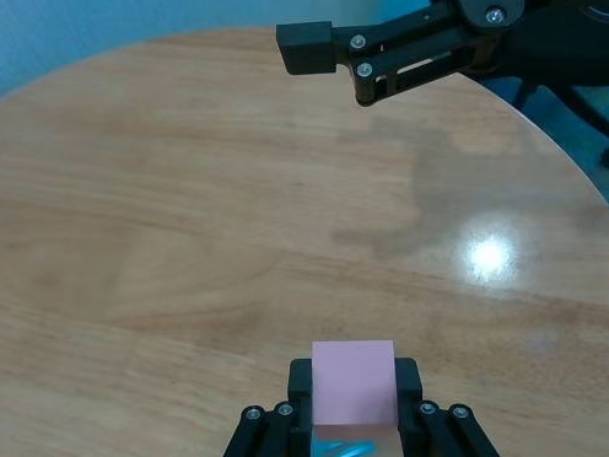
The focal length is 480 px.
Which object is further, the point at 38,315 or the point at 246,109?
the point at 246,109

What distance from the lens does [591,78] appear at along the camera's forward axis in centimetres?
91.7

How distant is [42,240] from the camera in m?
0.351

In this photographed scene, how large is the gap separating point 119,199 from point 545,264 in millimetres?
300

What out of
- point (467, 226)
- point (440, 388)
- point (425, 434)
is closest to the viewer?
point (425, 434)

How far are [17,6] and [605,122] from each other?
4.125ft

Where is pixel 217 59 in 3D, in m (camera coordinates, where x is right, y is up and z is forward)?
(-0.077, 0.151, 0.439)

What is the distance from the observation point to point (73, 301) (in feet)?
1.052

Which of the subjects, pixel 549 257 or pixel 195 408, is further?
pixel 549 257

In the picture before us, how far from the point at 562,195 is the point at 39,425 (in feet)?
1.172

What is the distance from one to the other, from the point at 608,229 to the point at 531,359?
10.7 cm

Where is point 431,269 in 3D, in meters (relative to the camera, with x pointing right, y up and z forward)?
(0.081, -0.026, 0.302)

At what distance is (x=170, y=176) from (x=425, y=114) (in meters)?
0.202

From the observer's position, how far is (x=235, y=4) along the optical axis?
71.3cm

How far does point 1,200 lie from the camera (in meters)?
0.377

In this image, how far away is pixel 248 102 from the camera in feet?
1.325

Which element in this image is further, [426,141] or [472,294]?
[426,141]

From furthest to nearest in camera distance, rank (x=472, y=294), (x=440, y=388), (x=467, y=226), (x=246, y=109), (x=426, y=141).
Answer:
(x=246, y=109)
(x=426, y=141)
(x=467, y=226)
(x=472, y=294)
(x=440, y=388)

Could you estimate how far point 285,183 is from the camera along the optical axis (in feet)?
1.161

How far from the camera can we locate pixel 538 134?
1.148 feet

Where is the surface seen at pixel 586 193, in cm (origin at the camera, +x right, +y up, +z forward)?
(19.1, 2.4, 31.8)

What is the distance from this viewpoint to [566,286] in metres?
0.285

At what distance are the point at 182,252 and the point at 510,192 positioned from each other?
22.8cm
